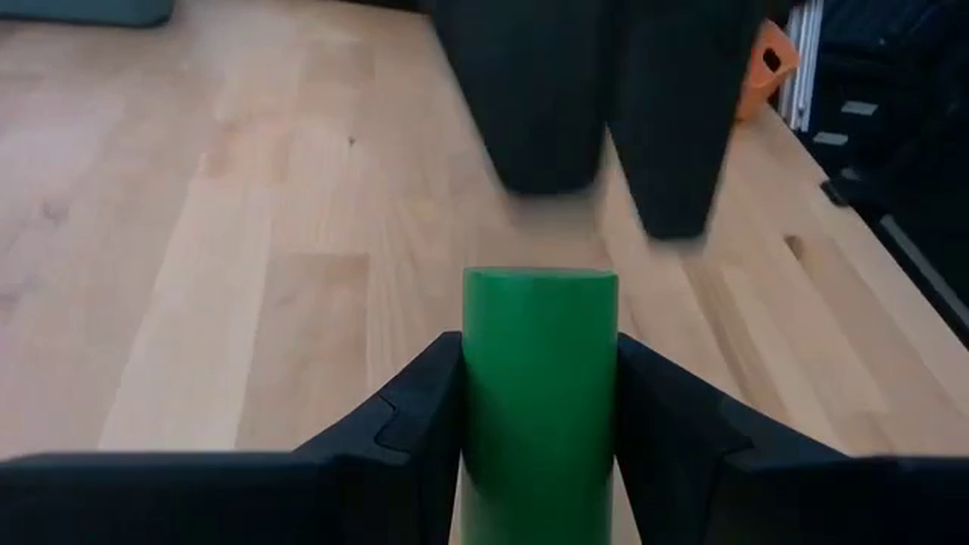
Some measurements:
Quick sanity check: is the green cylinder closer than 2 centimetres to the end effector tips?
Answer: No
